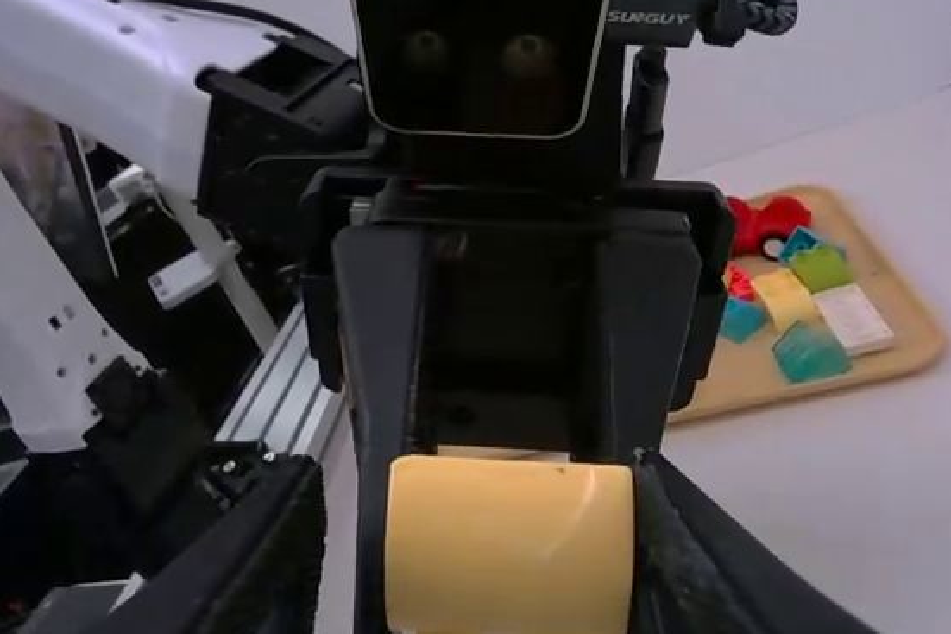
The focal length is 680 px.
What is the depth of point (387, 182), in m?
0.162
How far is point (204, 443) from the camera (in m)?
0.455
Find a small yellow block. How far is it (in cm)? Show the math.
Position in the image: (786, 297)
Edges: (765, 307), (805, 287)
Size in the image = √((805 − 765)² + (307 − 287)²) = 45 px
Real size ≈ 3.3 cm
Depth = focal length × real size ÷ size in the image = 680 × 3.3 ÷ 45 = 49.9 cm
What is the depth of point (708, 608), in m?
0.063
